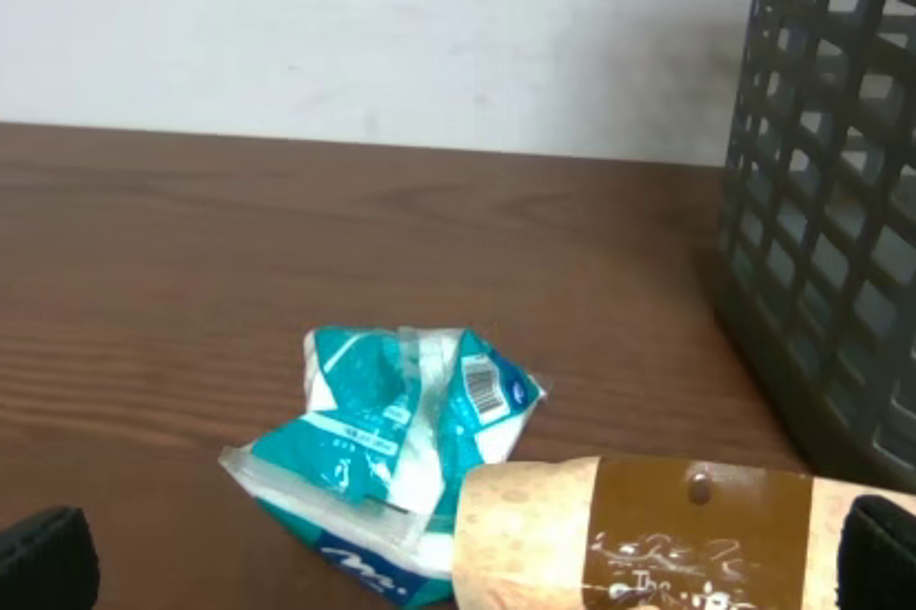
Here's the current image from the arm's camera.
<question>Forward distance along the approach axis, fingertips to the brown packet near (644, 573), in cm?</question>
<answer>9.5 centimeters.</answer>
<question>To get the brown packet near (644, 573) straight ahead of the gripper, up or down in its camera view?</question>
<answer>Down.</answer>
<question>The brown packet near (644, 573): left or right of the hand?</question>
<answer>Right.</answer>
